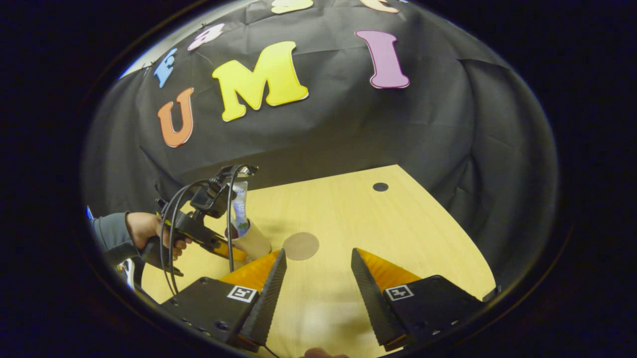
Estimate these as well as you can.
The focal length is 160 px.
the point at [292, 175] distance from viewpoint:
63.1cm
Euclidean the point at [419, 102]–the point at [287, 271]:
76.4cm
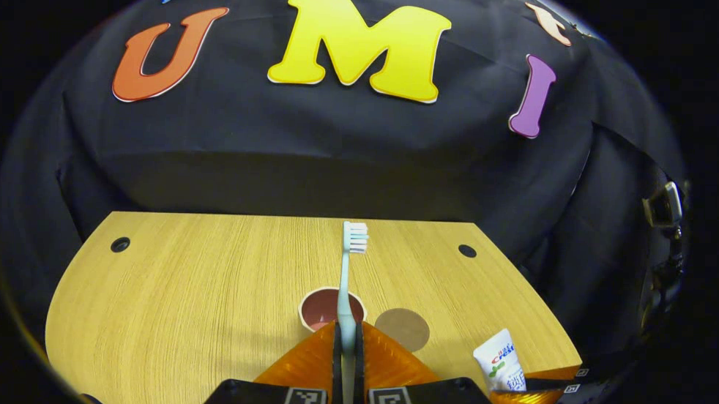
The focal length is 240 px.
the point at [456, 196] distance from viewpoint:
63.0cm
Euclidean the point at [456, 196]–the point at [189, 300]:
68.1cm
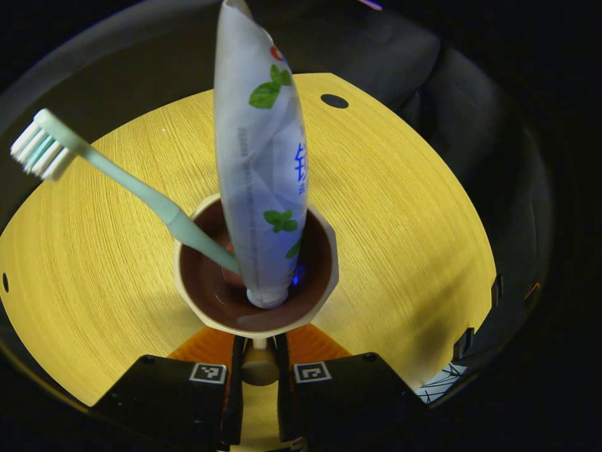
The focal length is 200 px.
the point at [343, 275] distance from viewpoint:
25.3cm
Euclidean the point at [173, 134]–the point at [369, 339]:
49.2cm
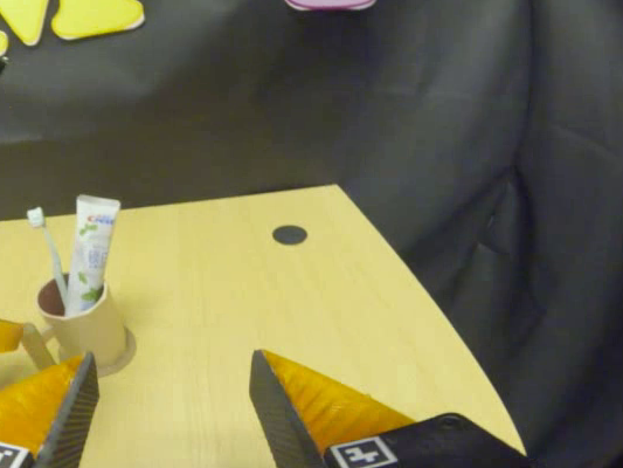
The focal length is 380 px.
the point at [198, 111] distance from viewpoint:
54.3cm
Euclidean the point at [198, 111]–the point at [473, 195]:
66.5cm
